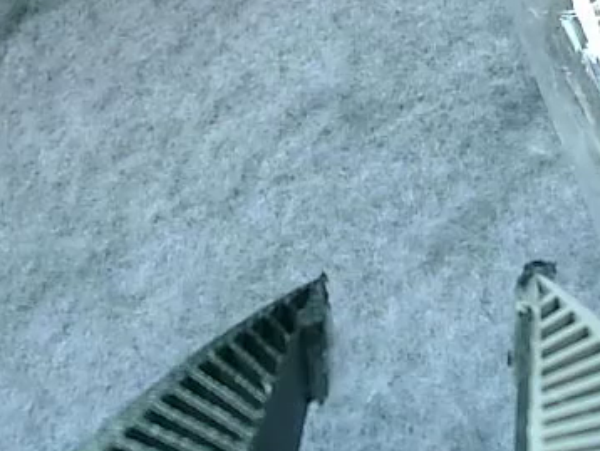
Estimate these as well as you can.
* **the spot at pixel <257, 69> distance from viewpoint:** 0.23 m
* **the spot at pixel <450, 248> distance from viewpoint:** 0.18 m
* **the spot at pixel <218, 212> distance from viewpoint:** 0.21 m
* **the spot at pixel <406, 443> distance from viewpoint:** 0.17 m
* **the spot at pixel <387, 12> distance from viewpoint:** 0.22 m
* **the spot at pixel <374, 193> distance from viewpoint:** 0.20 m
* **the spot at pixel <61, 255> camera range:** 0.22 m
